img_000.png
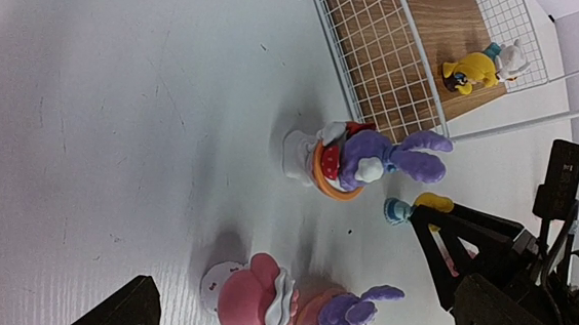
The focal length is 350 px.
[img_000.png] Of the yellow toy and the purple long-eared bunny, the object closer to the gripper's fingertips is the purple long-eared bunny.
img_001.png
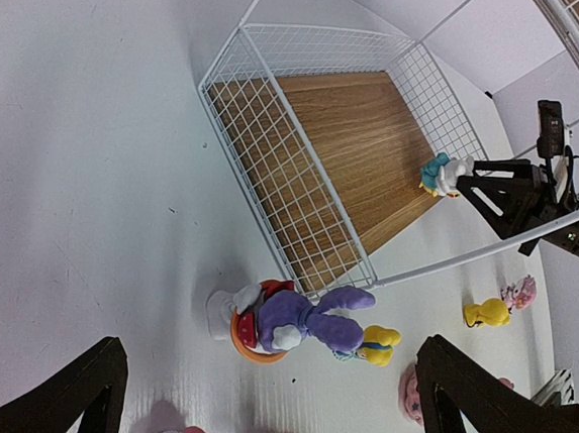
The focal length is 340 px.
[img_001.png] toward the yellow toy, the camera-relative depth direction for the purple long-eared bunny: farther
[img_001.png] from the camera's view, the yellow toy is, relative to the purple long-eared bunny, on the right.
